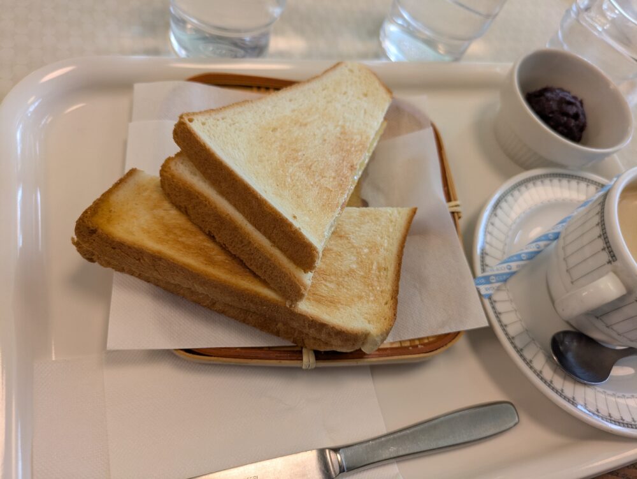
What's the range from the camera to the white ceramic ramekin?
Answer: Close to 32.7 cm.
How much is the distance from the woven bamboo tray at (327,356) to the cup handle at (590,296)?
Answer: My estimate is 12.0 cm.
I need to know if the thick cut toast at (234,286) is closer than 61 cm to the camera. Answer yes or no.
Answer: Yes.
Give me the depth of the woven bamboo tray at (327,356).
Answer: It's about 26.1 cm away.
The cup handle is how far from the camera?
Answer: 25.5 cm or so.
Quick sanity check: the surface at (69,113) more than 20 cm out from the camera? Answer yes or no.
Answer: Yes.
